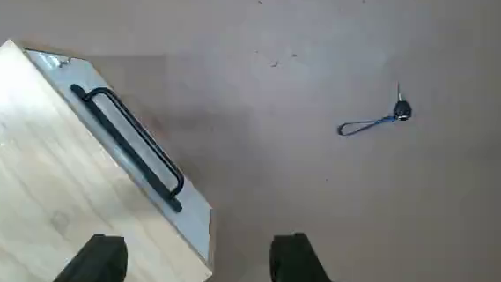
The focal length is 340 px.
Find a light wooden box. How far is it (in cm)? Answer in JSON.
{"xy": [36, 179], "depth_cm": 37.9}
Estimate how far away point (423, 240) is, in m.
0.61
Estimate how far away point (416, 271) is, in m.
0.62
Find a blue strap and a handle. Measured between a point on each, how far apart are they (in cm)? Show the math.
Blue strap: at (390, 118), depth ≈ 58.1 cm
Handle: at (169, 195), depth ≈ 42.5 cm
Difference in the image plane ≈ 36.9 cm
Depth difference = 58.1 - 42.5 = 15.6 cm
Distance = sqrt(difference in the image plane^2 + depth difference^2) = sqrt(36.9^2 + 15.6^2) = 40.1 cm
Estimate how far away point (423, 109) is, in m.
0.58
